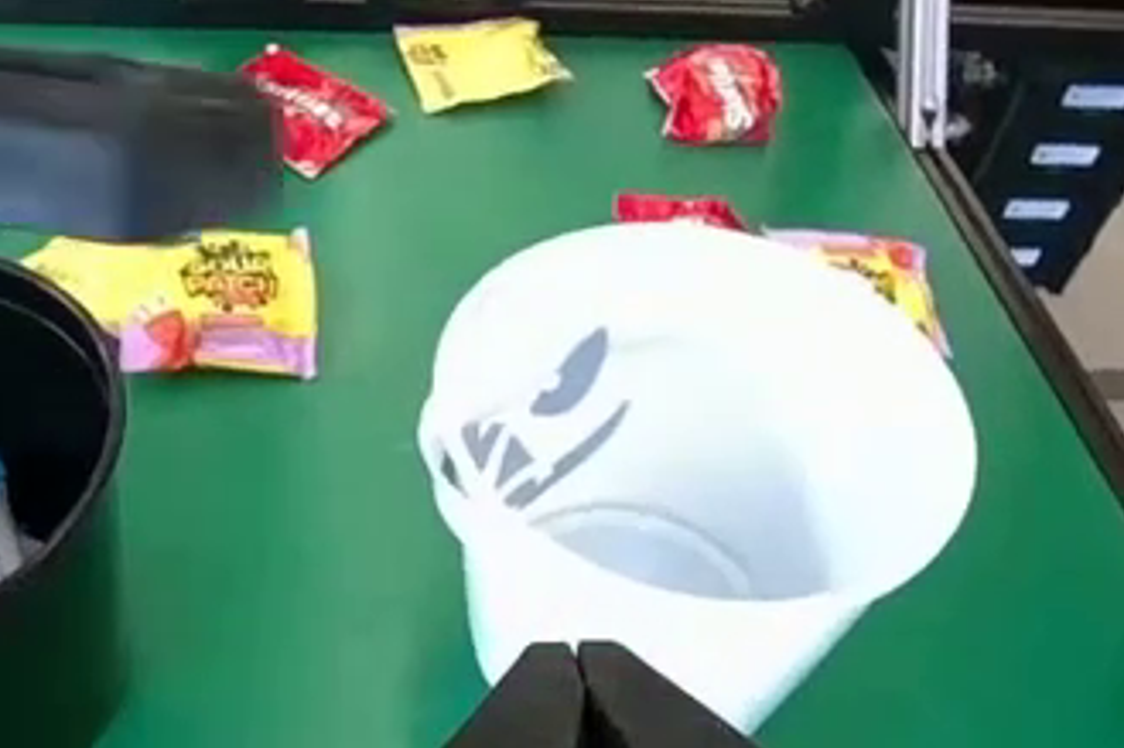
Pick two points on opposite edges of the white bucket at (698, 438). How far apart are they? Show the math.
Physical span ≈ 13.9 cm
Edges: (423, 420), (957, 522)
Span in pixels = √((957 - 423)² + (522 - 420)²) = 544 px
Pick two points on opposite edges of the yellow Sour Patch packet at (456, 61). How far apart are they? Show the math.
Physical span ≈ 7.5 cm
Edges: (410, 72), (540, 43)
Span in pixels = √((540 - 410)² + (72 - 43)²) = 133 px
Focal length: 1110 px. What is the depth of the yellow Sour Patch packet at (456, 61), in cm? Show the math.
Depth = focal length · physical span / span in pixels = 1110 · 7.5 / 133 = 62.6 cm
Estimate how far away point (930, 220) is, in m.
0.558
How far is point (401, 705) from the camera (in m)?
0.364
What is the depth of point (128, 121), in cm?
13.9
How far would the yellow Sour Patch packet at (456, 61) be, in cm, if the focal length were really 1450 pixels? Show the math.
Depth = focal length · physical span / span in pixels = 1450 · 7.5 / 133 = 81.8 cm
